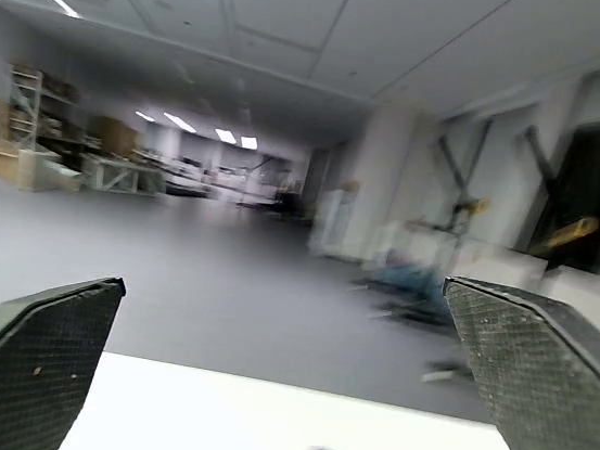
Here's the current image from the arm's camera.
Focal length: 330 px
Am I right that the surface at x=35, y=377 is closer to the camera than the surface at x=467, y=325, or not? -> Yes
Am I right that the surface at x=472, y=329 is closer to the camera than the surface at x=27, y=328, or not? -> No
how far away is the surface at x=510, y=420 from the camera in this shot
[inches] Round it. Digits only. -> 3
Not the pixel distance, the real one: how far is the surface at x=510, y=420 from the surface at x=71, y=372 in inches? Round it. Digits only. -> 4
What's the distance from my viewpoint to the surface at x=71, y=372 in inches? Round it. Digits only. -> 3
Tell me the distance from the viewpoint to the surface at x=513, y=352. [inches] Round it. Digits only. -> 3
